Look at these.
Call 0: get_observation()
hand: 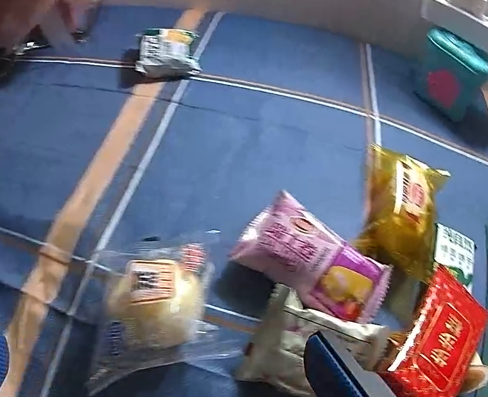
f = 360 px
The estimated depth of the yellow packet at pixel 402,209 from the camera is 246 millimeters.
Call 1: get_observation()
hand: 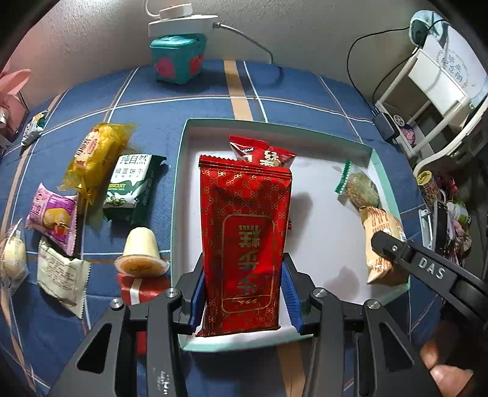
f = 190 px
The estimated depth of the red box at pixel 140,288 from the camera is 131 millimeters.
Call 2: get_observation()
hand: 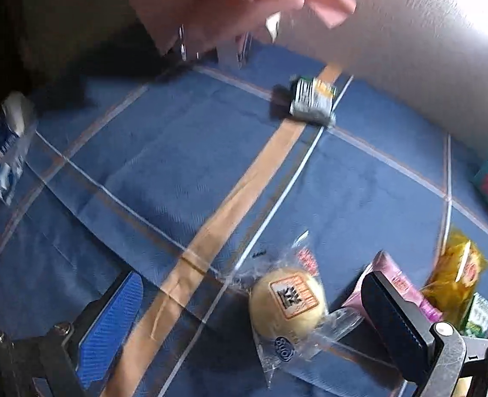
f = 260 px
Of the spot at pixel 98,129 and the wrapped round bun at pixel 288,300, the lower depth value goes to the wrapped round bun at pixel 288,300.
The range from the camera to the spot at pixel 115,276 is 203 millimeters.
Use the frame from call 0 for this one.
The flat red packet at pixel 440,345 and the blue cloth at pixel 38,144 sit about 363 millimeters from each other.
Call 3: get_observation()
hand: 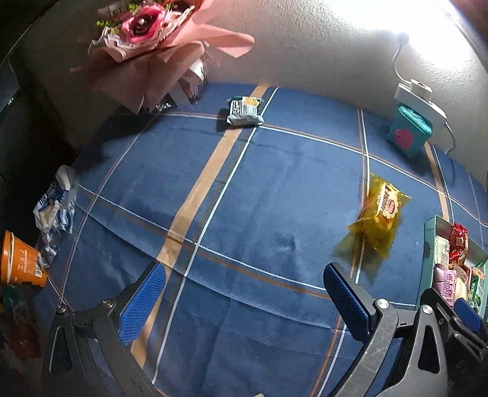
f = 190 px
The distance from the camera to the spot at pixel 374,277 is 179 millimeters.
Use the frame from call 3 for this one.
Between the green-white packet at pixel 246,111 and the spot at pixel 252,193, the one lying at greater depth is the green-white packet at pixel 246,111.
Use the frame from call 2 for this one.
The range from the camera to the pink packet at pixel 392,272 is 196 millimeters.
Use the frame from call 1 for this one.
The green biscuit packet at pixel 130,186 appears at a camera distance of 156 millimeters.
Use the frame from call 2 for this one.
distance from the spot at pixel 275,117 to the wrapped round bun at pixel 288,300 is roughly 224 millimeters
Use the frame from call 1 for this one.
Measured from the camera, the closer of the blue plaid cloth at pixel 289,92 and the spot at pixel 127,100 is the spot at pixel 127,100.
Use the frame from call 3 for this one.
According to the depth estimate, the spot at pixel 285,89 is 375 millimeters from the camera.
